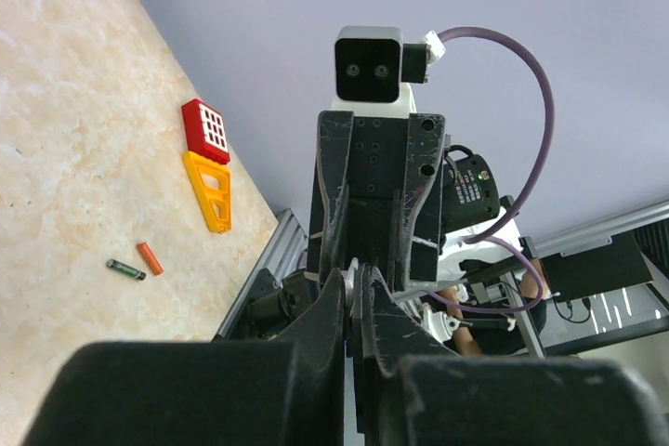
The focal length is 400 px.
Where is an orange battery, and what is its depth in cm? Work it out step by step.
Location: (154, 265)
Edge pixels: (140, 244), (159, 273)
Size in the image = sqrt((159 - 140)**2 + (273 - 244)**2) = 35 px
True size ~ 4.2 cm
Distance from the camera = focal length * true size / size in the image = 400 * 4.2 / 35 = 48.0 cm
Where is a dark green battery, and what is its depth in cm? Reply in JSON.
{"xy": [129, 271], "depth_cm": 45.0}
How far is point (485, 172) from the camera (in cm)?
32.6
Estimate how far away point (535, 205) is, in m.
0.831
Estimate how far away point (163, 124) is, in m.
0.608
